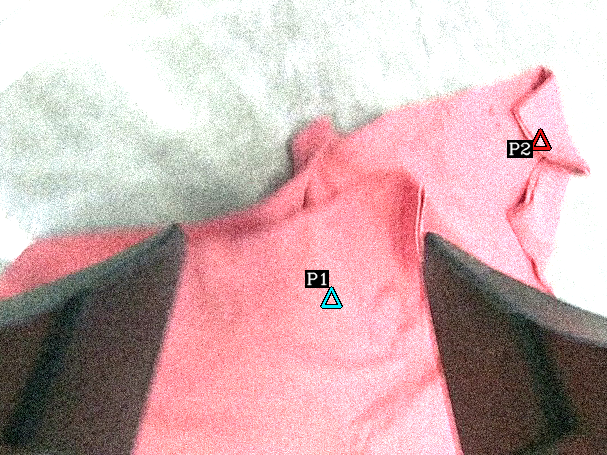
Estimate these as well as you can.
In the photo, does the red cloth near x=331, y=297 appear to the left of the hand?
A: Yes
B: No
B
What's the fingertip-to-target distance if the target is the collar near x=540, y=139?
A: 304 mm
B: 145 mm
A
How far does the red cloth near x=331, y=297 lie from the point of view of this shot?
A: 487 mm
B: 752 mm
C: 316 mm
C
